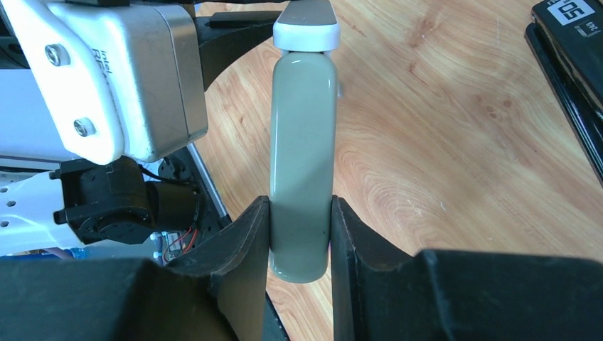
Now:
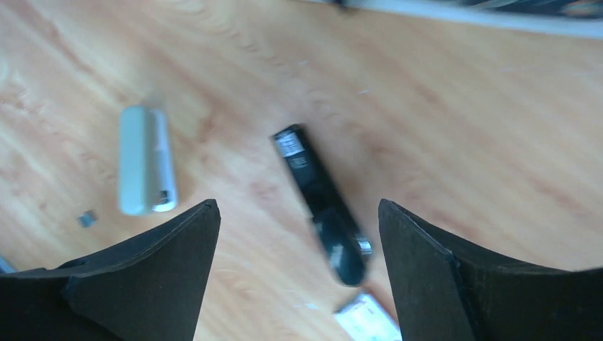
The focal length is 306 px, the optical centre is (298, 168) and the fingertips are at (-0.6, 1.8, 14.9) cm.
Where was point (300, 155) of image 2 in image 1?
[585, 20]
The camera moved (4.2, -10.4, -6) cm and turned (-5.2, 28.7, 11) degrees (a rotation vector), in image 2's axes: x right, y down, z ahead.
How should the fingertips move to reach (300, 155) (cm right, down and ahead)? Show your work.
In image 1: (585, 20)
Lens distortion: small
Corrected for the turn = (585, 20) rotated by (5.2, -28.7, -11) degrees = (358, -5)
Parallax in y = -5 - 155 = -160 px
Pixels from centre = -5 - 168 = -173 px
Depth = (focal length · move down - pixels from centre · move ahead) / parallax = (306 · (-10.4) - (-173) · (-6)) / (-160) = (-3182.4 - 1038) / (-160) = -4220.4 / (-160) = 26.4 cm
Right of the camera = (x - centre x) · depth / focal length = (300 - 298) · 26.4 / 306 = 0.2 cm
Down from the camera = (y - centre y) · depth / focal length = (155 - 168) · 26.4 / 306 = -1.1 cm
Offset = (right, down, depth) - fingertips = (0.2, -1.1, 26.4) - (-0.6, 1.8, 14.9) = (0.8, -2.9, 11.5) cm
If I closed now, would that point be between the fingertips? no
